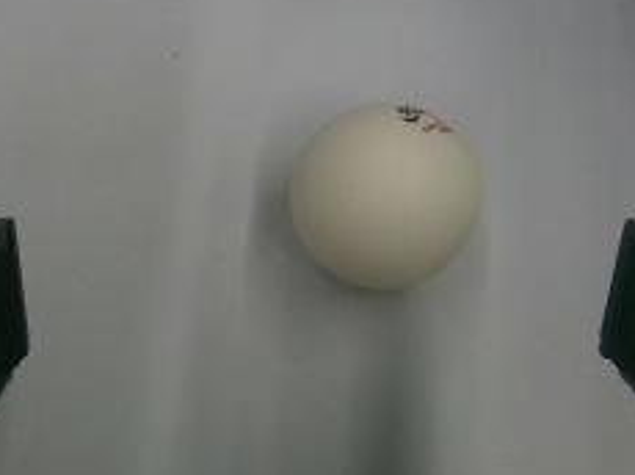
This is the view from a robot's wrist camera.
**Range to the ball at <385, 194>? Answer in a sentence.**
The distance between the lens and the ball at <385, 194> is 11.3 centimeters.

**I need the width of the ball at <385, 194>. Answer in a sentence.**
The breadth of the ball at <385, 194> is about 3.8 centimeters.

